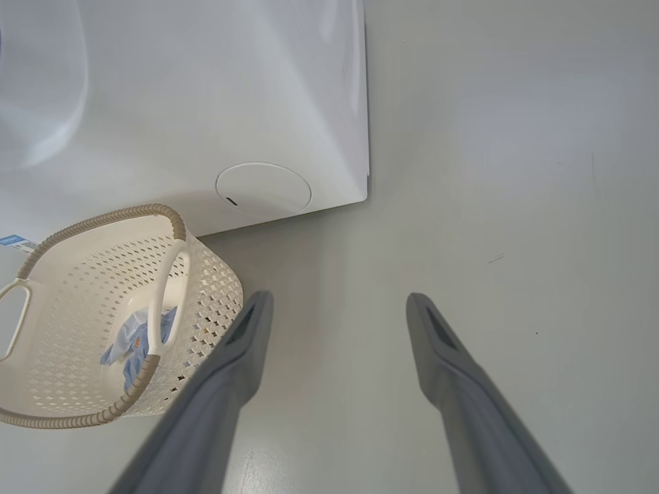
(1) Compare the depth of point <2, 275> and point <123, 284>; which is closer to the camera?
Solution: Point <123, 284>.
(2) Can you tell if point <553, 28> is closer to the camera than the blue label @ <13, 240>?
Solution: Yes.
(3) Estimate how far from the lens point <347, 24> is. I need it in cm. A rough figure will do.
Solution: About 40 centimeters.
